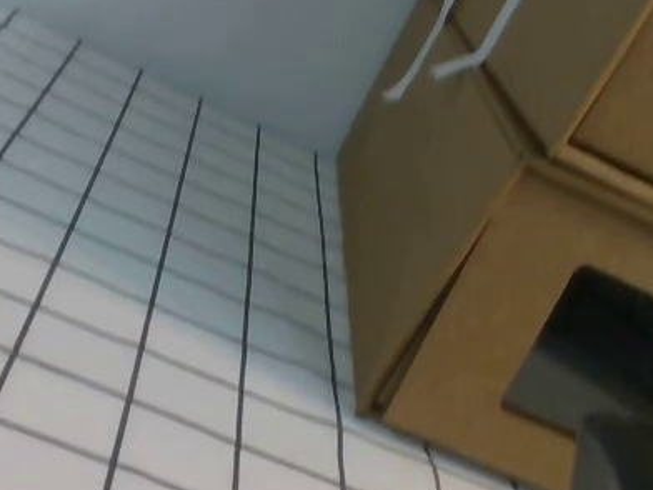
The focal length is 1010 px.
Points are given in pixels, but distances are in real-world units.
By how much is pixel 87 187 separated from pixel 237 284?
10.2 cm

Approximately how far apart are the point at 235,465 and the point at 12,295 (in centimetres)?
12.4

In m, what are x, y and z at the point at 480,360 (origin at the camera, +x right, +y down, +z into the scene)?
(0.068, 0.051, 0.451)

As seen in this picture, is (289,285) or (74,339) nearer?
(74,339)

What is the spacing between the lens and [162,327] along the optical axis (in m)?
0.466

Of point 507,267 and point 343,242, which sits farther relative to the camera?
point 343,242

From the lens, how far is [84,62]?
0.731 meters

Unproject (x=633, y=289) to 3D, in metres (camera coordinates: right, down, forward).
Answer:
(0.130, 0.019, 0.437)

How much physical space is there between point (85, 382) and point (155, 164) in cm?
24.9

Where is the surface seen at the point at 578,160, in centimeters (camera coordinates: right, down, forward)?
(9.9, -3.3, 40.4)

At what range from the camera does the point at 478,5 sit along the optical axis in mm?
580

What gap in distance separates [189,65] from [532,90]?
377 mm

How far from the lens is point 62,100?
2.121 feet

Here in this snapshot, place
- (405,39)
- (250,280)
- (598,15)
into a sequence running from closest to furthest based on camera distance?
1. (598,15)
2. (250,280)
3. (405,39)

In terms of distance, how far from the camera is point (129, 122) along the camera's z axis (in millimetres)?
670

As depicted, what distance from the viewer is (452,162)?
49.3 cm

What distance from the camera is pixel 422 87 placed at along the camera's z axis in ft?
2.025

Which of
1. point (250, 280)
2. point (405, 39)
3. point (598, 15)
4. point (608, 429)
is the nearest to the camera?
point (608, 429)

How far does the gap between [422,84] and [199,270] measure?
0.618ft

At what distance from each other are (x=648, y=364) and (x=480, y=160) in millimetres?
116

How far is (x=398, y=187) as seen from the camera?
22.50 inches

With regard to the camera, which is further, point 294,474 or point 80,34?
point 80,34

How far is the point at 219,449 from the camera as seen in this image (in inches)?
15.98
